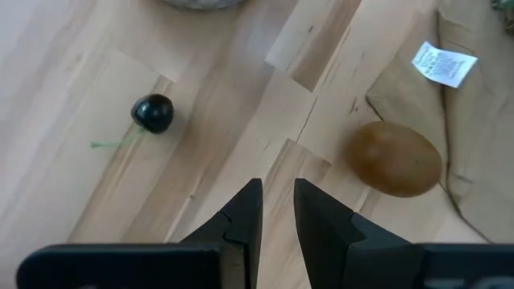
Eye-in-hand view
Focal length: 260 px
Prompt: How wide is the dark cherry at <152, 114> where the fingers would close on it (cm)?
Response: approximately 2.3 cm

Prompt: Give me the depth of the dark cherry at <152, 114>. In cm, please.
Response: approximately 15.6 cm

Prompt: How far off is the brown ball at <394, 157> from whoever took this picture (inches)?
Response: approximately 7.2 in

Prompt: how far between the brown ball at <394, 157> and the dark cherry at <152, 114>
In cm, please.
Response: approximately 16.3 cm

